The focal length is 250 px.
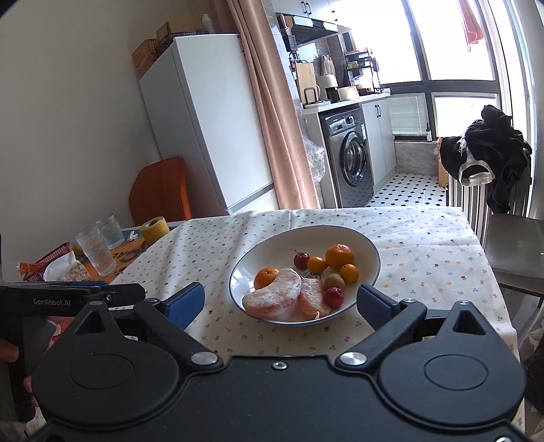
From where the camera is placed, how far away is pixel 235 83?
1.09 m

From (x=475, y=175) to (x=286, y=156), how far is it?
93.9 cm

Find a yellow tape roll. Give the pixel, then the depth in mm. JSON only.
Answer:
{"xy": [155, 230], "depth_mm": 626}

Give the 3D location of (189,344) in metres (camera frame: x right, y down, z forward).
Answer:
(-0.025, 0.033, 0.062)

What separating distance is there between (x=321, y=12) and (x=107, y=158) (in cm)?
203.5

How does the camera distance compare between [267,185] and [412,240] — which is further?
[267,185]

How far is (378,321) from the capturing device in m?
0.10

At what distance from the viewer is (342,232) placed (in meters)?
0.39

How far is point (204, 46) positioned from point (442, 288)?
4.093 feet

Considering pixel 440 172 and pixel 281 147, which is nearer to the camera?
pixel 281 147

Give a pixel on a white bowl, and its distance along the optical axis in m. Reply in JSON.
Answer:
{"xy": [265, 252], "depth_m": 0.407}

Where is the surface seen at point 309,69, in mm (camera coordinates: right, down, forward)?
(208, -1080, 1524)

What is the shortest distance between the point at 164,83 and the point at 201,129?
1.168ft

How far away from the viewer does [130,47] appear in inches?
42.11

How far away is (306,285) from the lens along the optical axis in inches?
12.27

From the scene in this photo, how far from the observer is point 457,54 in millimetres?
1536

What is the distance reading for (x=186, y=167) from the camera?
1.22 metres

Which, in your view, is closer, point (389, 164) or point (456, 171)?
point (456, 171)

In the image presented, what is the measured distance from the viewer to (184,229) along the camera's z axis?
2.130 ft
